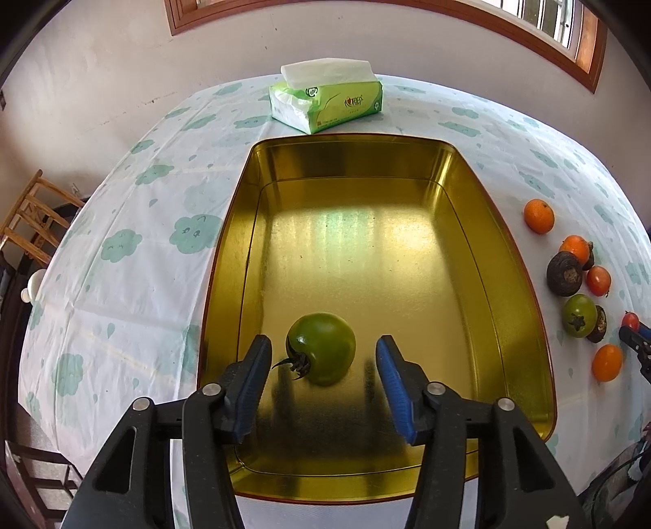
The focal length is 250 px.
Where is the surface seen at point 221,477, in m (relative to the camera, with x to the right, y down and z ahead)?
(-0.025, 0.049, 0.042)

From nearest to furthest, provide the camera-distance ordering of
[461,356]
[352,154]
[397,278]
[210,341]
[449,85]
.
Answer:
[210,341] < [461,356] < [397,278] < [352,154] < [449,85]

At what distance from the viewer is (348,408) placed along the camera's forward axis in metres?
0.129

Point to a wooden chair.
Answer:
[36,215]

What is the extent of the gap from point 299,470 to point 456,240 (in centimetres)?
20.1

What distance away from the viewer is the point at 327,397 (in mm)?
133

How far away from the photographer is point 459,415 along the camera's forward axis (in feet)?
0.199

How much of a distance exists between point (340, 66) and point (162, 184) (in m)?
0.268

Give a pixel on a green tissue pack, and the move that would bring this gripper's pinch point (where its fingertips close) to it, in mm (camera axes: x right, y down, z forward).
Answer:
(325, 101), offset (2, -243, 116)

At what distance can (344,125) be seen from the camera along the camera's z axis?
28.5 centimetres

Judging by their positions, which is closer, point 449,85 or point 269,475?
point 269,475

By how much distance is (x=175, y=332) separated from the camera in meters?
0.154

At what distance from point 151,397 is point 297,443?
10.6 centimetres

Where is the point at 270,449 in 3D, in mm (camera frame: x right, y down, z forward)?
(-30, 99, 117)

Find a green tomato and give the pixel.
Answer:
(321, 353)

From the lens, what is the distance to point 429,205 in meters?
0.206

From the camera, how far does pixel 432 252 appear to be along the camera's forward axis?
0.593ft

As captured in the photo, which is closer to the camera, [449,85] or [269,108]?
[269,108]

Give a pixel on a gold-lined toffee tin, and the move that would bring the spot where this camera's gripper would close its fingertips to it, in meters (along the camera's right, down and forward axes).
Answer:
(508,260), offset (0.118, -0.045, -0.002)

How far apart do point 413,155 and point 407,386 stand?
0.641ft

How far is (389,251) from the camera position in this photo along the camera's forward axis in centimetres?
18.2
